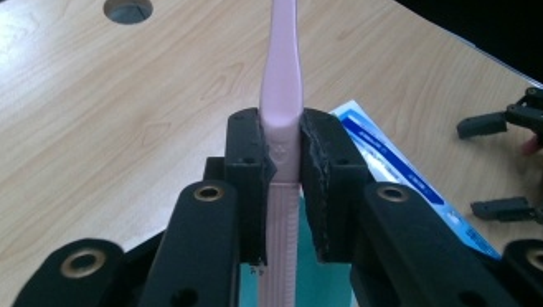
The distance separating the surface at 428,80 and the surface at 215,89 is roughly 23 centimetres.
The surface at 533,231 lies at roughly 33 centimetres from the camera.
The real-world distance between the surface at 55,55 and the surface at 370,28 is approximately 33 centimetres.
